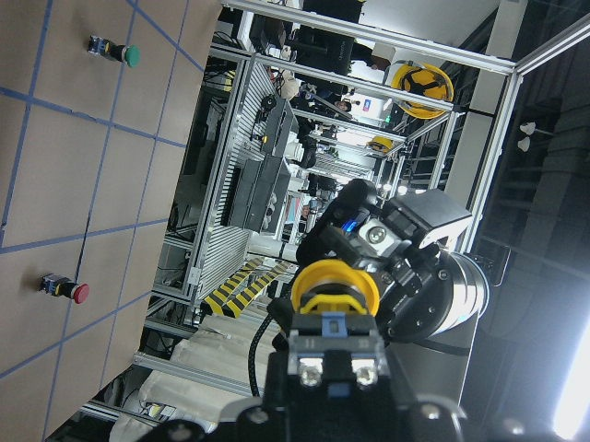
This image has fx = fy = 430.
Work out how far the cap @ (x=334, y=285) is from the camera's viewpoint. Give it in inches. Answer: 7.5
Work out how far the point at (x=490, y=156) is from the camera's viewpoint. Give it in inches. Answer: 49.5
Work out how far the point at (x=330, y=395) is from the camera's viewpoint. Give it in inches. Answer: 5.0
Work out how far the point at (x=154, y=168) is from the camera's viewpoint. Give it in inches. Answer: 45.6
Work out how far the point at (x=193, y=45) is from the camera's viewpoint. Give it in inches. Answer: 46.7
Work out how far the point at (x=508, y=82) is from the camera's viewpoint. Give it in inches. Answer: 47.2
